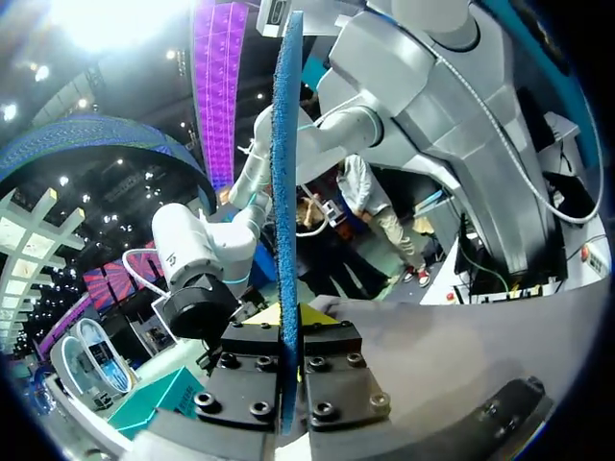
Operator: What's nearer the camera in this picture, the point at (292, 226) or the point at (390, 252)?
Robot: The point at (292, 226)
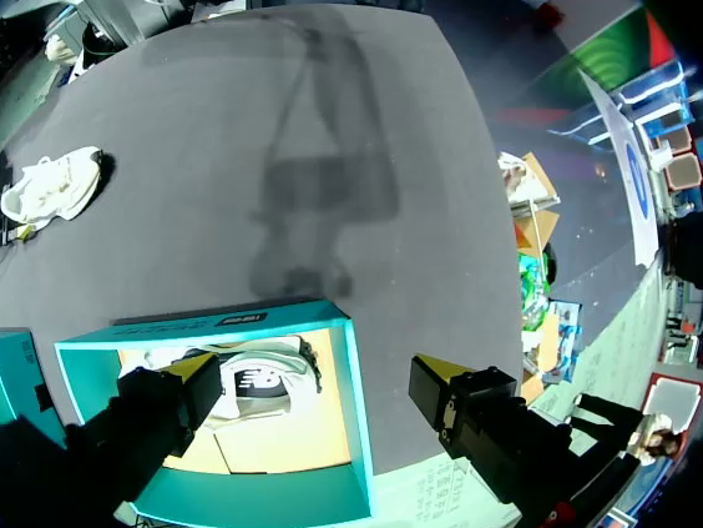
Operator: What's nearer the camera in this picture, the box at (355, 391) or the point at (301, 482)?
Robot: The box at (355, 391)
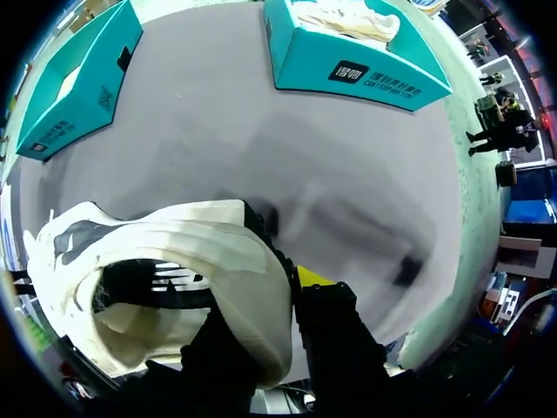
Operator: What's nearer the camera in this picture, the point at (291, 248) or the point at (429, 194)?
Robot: The point at (291, 248)
